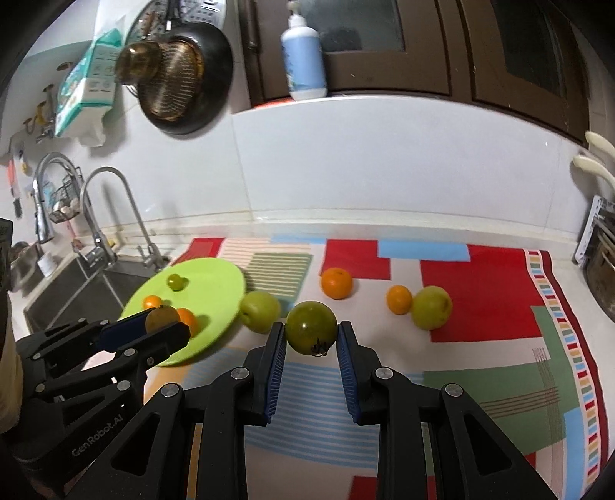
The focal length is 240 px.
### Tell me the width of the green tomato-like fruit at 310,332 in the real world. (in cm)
2.6cm

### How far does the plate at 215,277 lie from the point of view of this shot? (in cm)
35.7cm

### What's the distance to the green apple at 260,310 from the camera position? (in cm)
25.1cm

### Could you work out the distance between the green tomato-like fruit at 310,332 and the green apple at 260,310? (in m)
0.154m

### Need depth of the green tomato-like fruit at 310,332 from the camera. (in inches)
4.3in

